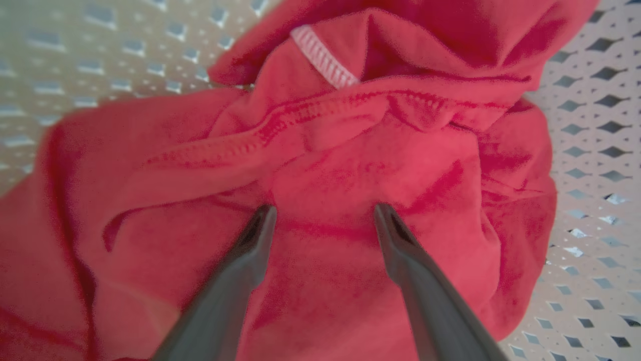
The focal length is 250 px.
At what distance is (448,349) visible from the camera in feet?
0.180

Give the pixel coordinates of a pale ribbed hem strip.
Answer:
(325, 63)

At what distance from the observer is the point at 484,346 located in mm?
52
